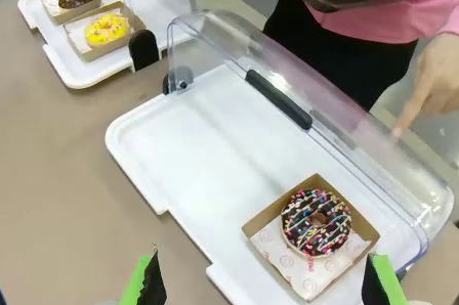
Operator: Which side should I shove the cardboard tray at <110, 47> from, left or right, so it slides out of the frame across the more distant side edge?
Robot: left
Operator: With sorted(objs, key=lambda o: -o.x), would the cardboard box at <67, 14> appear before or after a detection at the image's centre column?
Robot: after
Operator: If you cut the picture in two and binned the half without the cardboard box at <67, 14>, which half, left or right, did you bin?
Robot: right
